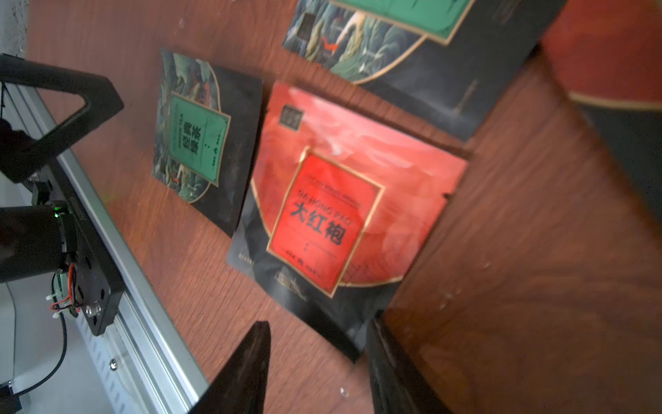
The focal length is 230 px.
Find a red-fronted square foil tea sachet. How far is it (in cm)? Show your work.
Position in the image: (352, 186)
Opposite edges: (286, 307), (372, 120)
Size in pixels = sqrt((372 - 286)^2 + (307 - 120)^2) = 206 px
Real size ≈ 9.0 cm
Distance from the camera = focal length * real size / size in pixels = 230 * 9.0 / 206 = 10.0 cm
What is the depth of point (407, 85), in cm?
8.2
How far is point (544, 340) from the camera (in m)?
0.072
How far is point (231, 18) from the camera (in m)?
0.120
